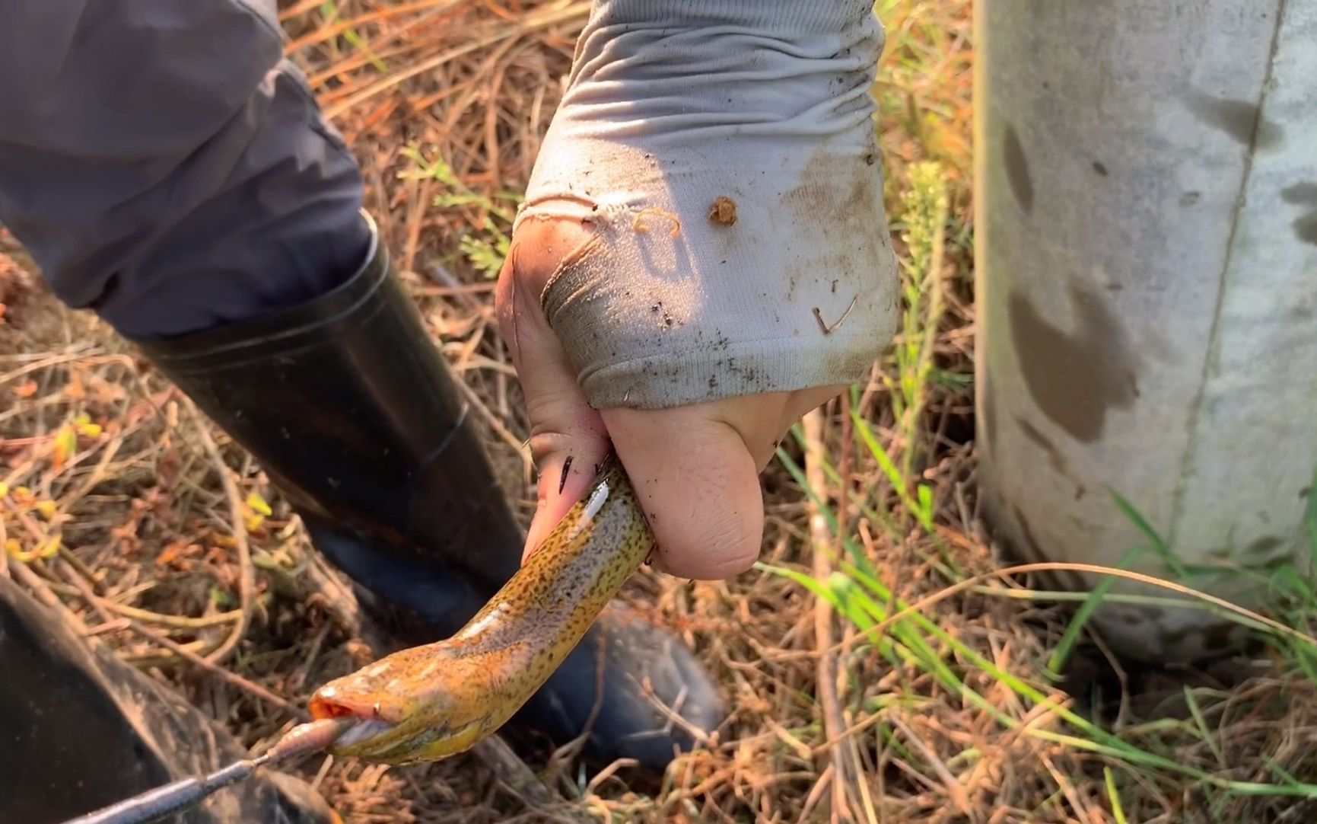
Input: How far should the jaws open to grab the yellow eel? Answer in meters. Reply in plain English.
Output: About 0.038 meters, judging by the image.
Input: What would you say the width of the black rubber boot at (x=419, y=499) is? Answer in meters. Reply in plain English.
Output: Approximately 0.099 meters.
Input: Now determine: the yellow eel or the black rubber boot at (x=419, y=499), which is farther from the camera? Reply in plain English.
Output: Farther: the black rubber boot
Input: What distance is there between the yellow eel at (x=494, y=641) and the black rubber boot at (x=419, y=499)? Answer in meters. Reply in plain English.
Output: My estimate is 0.225 meters.
